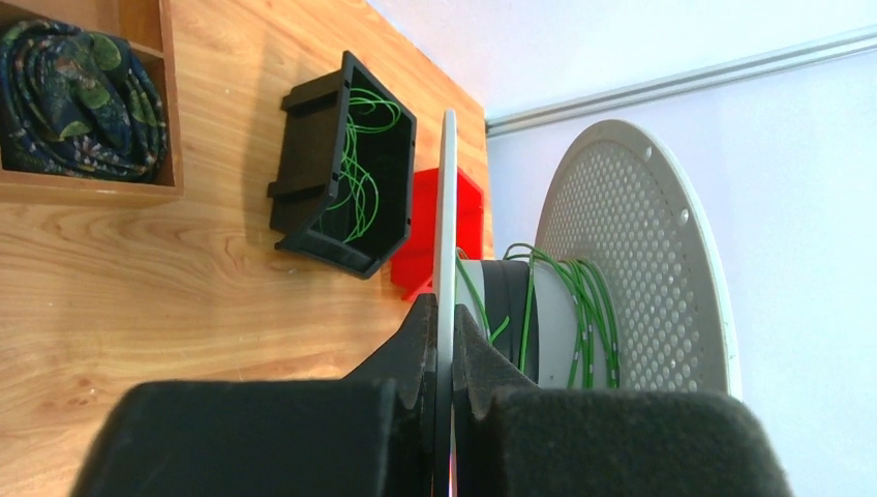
Do you know how wide the black bin at (360, 197) is?
(a) 13 centimetres
(b) 20 centimetres
a
What does the black bin at (360, 197) measure lengthwise?
(a) 9 centimetres
(b) 19 centimetres
(c) 2 centimetres
(d) 4 centimetres
b
Please identify which of the wooden tray at (135, 20) and the grey spool at (623, 220) is nearest the camera.
(a) the grey spool
(b) the wooden tray
a
Quick check: how far is the wooden tray at (135, 20) from the black bin at (360, 197)?
(a) 25 centimetres
(b) 43 centimetres
a
